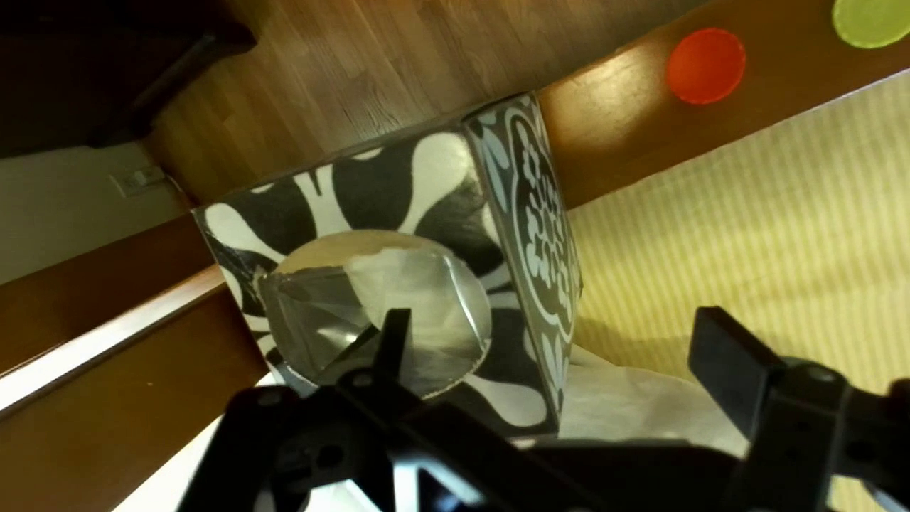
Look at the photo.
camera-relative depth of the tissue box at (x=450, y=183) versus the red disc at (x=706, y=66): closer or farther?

Closer

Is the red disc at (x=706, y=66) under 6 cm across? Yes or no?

Yes

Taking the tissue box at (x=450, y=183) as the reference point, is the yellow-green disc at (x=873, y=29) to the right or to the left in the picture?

Right

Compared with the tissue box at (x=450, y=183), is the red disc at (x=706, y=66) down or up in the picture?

Up

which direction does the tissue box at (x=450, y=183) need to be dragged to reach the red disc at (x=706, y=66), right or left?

Right

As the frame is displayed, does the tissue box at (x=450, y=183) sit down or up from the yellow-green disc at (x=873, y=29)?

Down

